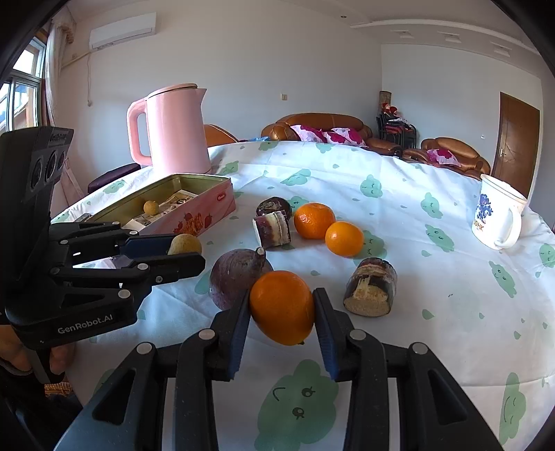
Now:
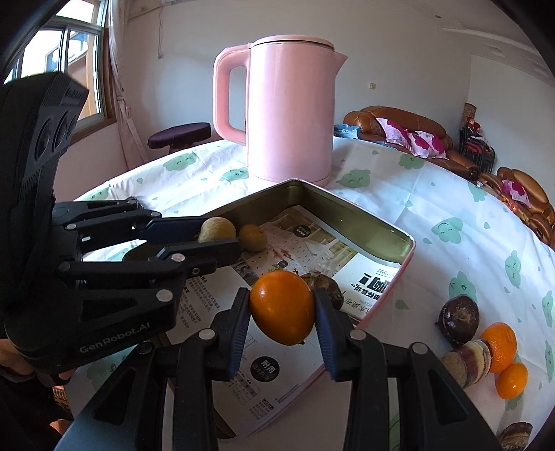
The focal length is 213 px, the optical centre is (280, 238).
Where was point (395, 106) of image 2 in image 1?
[309, 111]
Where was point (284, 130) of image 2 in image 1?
[170, 148]
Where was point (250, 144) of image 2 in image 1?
[154, 163]
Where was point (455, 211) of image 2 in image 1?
[304, 165]
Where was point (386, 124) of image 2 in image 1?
[300, 129]
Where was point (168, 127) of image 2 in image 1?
[103, 172]
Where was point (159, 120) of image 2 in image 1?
[94, 167]
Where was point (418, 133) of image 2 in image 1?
[334, 130]
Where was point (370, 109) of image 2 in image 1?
[284, 119]
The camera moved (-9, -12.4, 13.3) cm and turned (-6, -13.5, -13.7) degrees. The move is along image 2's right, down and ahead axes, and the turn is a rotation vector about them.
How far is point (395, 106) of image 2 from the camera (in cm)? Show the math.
In image 1: (309, 111)
Lens distortion: too large to triangulate
Depth ≈ 224.7 cm
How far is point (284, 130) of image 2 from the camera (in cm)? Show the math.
In image 1: (170, 148)
Lens distortion: too large to triangulate
Depth ≈ 25.8 cm
